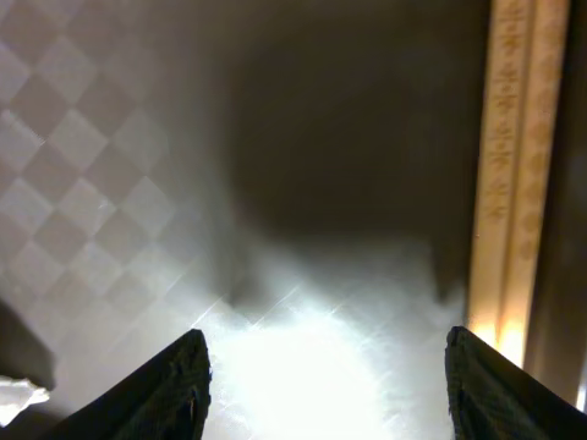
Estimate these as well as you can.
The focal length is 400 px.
- d(the point at (360,71), the point at (217,358)) (centimetres): 9.0
- the point at (387,144) depth value (centimetres): 10.0
- which nearer the point at (360,71) or the point at (217,358): point at (360,71)
- the point at (387,329) depth estimate (centimetres): 11.1
- camera range to the point at (252,345) (centimetres): 11.7
- the point at (171,410) range from camera (centimetres): 7.5
- depth reading for the point at (366,267) (centimetres): 10.8
